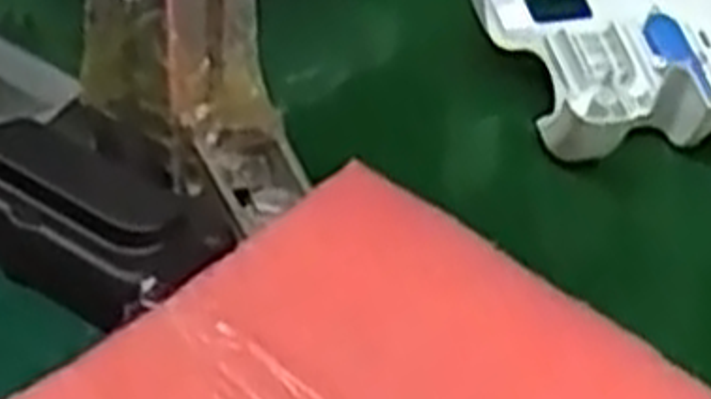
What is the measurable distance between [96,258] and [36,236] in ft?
0.074

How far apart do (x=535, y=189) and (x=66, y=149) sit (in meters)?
0.184

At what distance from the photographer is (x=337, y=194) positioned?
468 millimetres

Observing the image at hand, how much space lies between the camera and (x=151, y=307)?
0.428 metres

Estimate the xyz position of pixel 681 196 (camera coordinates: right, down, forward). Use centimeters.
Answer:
(12.9, -0.1, 56.0)

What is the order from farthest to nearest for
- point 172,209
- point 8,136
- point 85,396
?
1. point 8,136
2. point 172,209
3. point 85,396

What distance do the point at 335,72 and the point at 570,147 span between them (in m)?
0.216

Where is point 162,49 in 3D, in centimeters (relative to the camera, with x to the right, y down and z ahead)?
(-6.1, -4.8, 45.7)

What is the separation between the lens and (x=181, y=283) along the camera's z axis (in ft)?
1.413

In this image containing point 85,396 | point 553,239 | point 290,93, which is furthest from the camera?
point 290,93

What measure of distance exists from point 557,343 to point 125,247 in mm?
134

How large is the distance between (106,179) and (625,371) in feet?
0.601

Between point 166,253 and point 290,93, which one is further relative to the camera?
point 290,93

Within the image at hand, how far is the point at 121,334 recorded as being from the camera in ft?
1.369

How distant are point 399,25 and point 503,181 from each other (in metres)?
0.201

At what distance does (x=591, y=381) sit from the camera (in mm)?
409

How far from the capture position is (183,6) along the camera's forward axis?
453mm

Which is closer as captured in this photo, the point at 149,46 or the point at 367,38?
the point at 149,46

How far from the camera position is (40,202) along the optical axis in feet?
1.483

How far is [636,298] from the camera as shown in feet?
1.973

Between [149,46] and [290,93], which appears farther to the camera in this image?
[290,93]

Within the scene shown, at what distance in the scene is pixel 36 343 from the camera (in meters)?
0.442

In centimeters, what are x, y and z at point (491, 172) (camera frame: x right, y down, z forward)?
(5.7, -1.1, 59.7)
